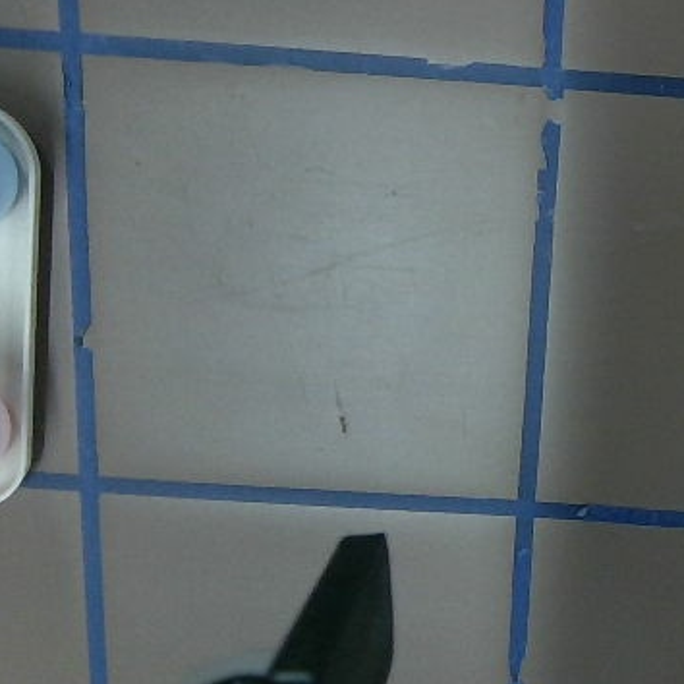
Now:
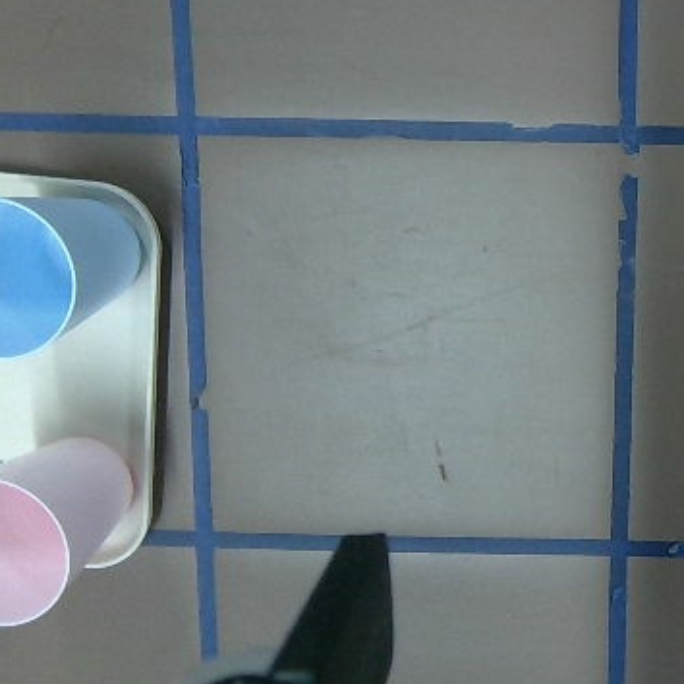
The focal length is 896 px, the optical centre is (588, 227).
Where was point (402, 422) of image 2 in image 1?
[301, 371]
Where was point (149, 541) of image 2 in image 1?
[28, 484]
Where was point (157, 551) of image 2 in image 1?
[37, 494]
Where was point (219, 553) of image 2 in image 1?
[104, 499]
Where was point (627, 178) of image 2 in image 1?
[548, 125]
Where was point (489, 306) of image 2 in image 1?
[397, 254]
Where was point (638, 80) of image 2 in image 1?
[565, 19]
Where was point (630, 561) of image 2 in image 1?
[537, 522]
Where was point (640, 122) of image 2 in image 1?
[565, 66]
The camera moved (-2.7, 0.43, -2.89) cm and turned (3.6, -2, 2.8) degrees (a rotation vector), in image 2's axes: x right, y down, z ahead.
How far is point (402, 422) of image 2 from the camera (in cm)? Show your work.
In image 1: (301, 371)
Lens distortion: small
With the camera's turn undone = (301, 371) rotated by (-3.6, 2, -2.8) degrees = (340, 441)
Parallax in x = 340 - 402 = -62 px
Pixels from centre = 340 - 588 = -248 px
Depth = (focal length × move right - pixels from centre × move ahead) / parallax = (896 × (-2.7) - (-248) × (-2.89)) / (-62) = (-2419.2 - 716.72) / (-62) = -3135.92 / (-62) = 50.6 cm
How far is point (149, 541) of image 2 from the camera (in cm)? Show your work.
In image 1: (28, 484)
Lens distortion: small
With the camera's turn undone = (28, 484) rotated by (-3.6, 2, -2.8) degrees = (74, 567)
Parallax in x = 74 - 149 = -75 px
Pixels from centre = 74 - 588 = -514 px
Depth = (focal length × move right - pixels from centre × move ahead) / parallax = (896 × (-2.7) - (-514) × (-2.89)) / (-75) = (-2419.2 - 1485.46) / (-75) = -3904.66 / (-75) = 52.1 cm
